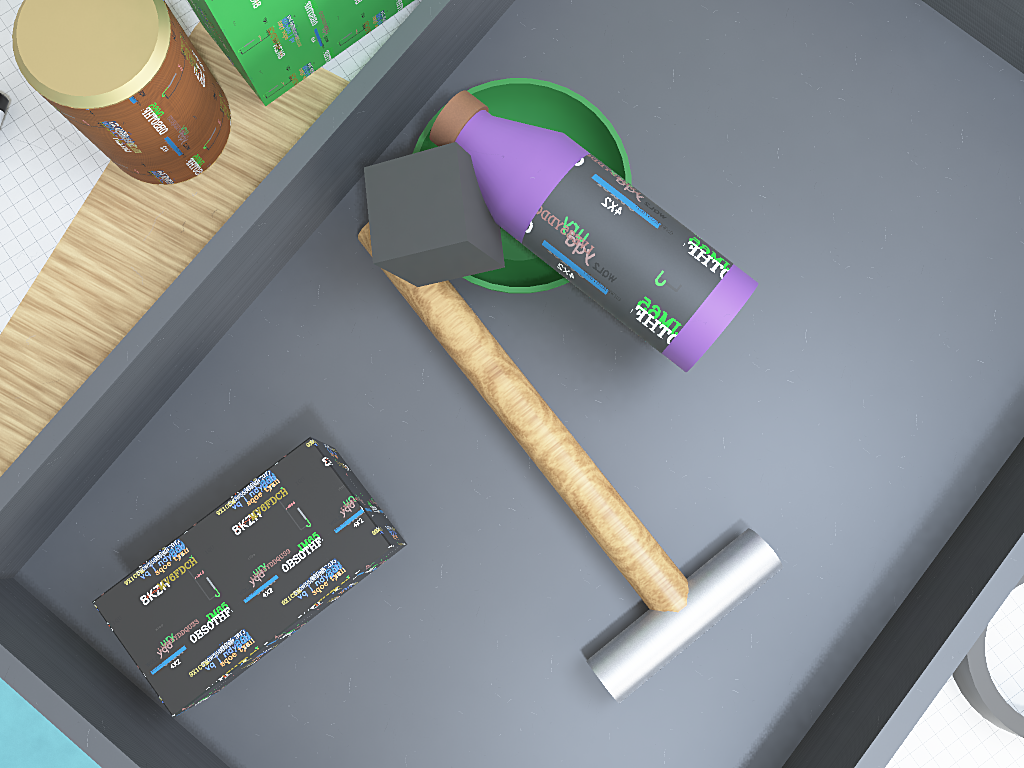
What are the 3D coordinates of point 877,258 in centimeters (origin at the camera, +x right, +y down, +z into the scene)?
(20.6, -7.1, 54.9)

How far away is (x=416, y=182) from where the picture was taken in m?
0.455

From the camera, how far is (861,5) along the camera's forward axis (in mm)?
571

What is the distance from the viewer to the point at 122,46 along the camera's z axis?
0.451 meters

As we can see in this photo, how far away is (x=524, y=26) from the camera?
0.568 metres

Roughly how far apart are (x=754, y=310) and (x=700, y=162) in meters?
0.091

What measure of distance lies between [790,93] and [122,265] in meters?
0.394

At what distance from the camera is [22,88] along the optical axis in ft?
1.860

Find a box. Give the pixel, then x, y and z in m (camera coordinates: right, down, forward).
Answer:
(248, 575), at (-0.123, 0.089, 0.454)

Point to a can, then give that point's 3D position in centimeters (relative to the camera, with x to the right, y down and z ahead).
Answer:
[126,83], at (-17.8, -13.9, 44.9)

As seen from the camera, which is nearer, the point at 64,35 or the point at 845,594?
the point at 64,35

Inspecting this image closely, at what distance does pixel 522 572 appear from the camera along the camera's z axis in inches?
20.55

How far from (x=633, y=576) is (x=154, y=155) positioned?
333 millimetres

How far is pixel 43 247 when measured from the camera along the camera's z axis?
553 mm

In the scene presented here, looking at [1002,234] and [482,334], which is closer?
[482,334]

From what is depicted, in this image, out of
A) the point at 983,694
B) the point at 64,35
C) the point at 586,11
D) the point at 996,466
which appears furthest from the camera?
the point at 586,11

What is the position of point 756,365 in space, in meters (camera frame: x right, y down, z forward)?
(0.136, -0.010, 0.539)

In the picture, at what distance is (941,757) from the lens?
51.4 centimetres

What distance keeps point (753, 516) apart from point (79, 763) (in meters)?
1.036
